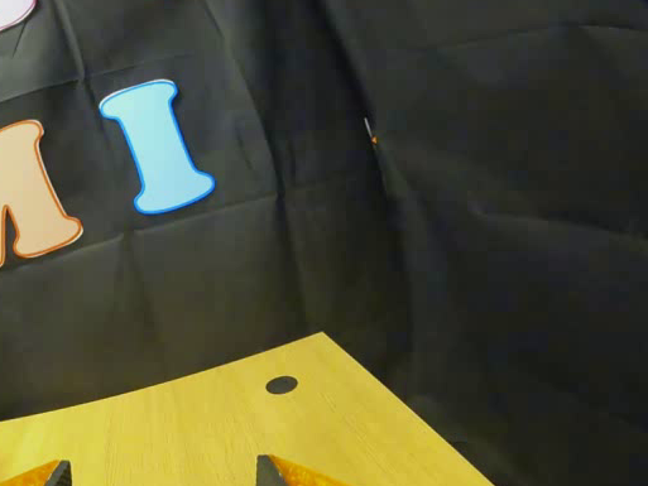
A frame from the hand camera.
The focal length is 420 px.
> How much distance separates the camera from point x=358, y=422? (in cm) Just the number.
54
> depth from camera for point x=460, y=410
(in cm) Just the number.
98
> Which sits further from the lens, point x=377, y=340 or point x=468, y=470?
point x=377, y=340
> Estimate the real-world distance between point x=286, y=111 and point x=468, y=470. (in cm) Just the number.
83
> please estimate depth for point x=286, y=111
(in cm) Just the number.
91
> Of point x=454, y=152 and point x=65, y=201, which is a longer way from the camera?
point x=454, y=152
> need distance point x=454, y=152 to point x=358, y=422
(in cm) Just the number.
62
